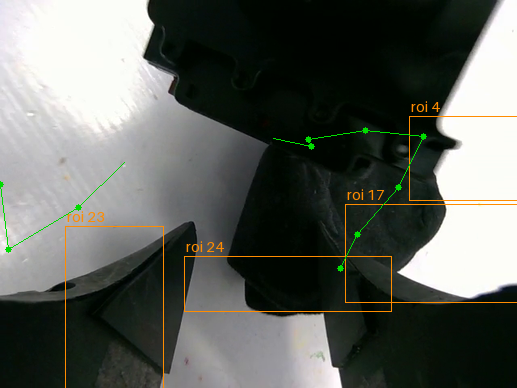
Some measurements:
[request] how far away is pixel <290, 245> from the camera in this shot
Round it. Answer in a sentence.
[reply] Relative to the camera, pixel <290, 245> sits at a depth of 16 centimetres.
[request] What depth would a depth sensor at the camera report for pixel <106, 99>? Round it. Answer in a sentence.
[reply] Pixel <106, 99> appears at a camera distance of 15 centimetres.
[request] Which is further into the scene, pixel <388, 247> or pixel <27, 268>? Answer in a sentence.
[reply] Of pixel <388, 247> and pixel <27, 268>, the one sitting further away is pixel <388, 247>.
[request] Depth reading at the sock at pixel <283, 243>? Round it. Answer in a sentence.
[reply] The depth at the sock at pixel <283, 243> is 16 centimetres.
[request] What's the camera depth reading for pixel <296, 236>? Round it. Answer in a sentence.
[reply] Judging by eye, pixel <296, 236> is 16 centimetres from the camera.
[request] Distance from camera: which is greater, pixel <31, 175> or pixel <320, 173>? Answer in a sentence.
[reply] Of pixel <31, 175> and pixel <320, 173>, the one farther from the camera is pixel <320, 173>.
